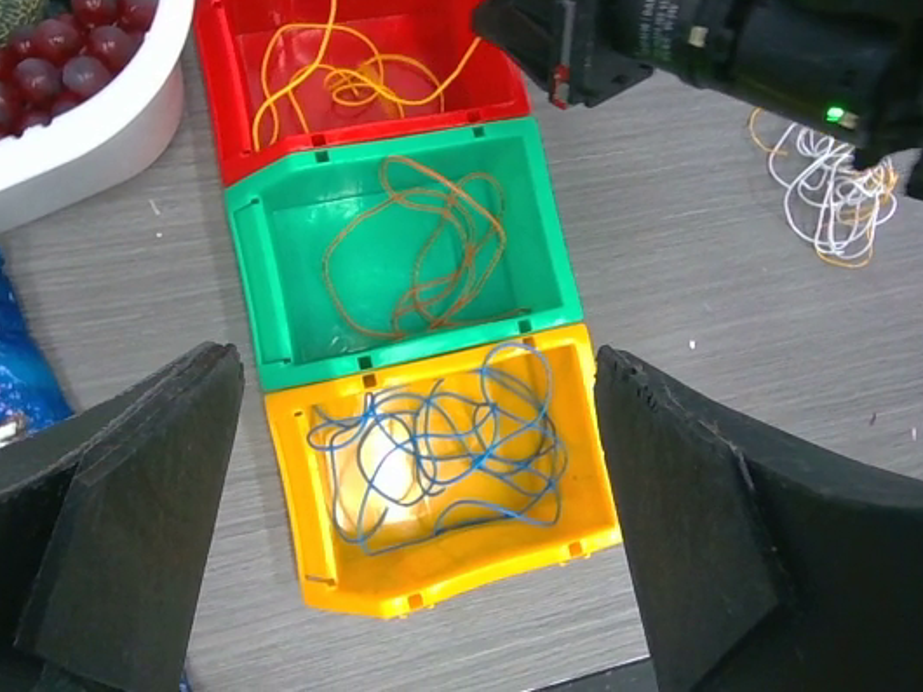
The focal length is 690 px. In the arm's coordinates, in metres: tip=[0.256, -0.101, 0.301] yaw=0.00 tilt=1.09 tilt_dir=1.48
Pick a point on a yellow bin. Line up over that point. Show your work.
Yellow bin: pixel (347, 577)
Spot straight below the gripper: (349, 392)
Offset right in the image ≈ 0.004 m
Offset up in the image ≈ -0.098 m
Image right, in the arm's axes = (cos(yaw), sin(yaw)) = (cos(0.00), sin(0.00)) = (1.000, 0.000)
Image up, in the arm's axes = (-sin(yaw), cos(yaw)) = (0.000, 1.000)
Move = offset right · image right + offset up · image up = 0.004 · (1.000, 0.000) + (-0.098) · (0.000, 1.000) = (0.004, -0.098) m
Goal = tip + move = (0.256, -0.101) + (0.004, -0.098) = (0.260, -0.199) m
Distance to move = √(0.004² + (-0.098)²) = 0.098 m
Lined up before moving (within 0.02 m)? 0.098 ≥ 0.02, so no
